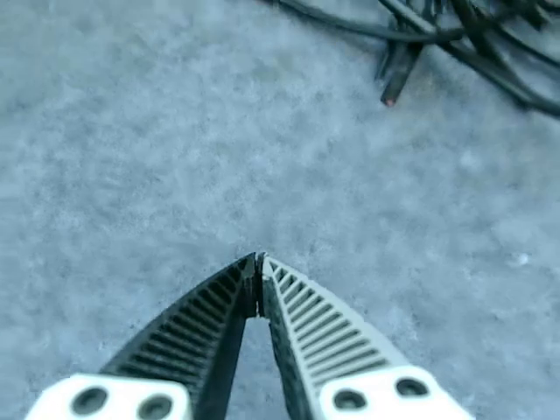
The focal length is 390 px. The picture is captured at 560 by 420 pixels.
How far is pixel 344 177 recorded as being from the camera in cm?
14.3

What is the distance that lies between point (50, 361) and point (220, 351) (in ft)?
0.34

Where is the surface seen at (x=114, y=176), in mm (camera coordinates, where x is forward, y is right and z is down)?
(165, -69, -14)

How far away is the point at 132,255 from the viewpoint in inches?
6.17

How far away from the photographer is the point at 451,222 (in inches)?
5.23

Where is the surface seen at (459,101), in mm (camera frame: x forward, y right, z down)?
(139, 63, -38)

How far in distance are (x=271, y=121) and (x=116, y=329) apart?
100 millimetres

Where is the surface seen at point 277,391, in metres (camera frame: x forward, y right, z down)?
(0.136, 0.000, 0.062)

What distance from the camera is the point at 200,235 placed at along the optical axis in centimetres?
15.2

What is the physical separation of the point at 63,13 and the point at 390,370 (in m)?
0.20

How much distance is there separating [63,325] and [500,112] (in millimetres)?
181

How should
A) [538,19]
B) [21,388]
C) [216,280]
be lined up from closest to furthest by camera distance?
[216,280] → [538,19] → [21,388]

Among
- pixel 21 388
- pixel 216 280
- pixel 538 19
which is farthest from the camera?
pixel 21 388

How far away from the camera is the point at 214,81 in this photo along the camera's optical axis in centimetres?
16.1

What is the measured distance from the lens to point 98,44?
0.582 feet

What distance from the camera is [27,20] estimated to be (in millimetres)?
190

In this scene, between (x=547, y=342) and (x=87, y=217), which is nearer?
(x=547, y=342)

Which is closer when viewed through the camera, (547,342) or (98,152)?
(547,342)

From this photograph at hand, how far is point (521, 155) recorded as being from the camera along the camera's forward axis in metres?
0.13

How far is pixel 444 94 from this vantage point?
140 mm

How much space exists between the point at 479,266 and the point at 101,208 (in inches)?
5.65

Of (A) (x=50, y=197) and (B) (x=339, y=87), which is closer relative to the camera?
(B) (x=339, y=87)
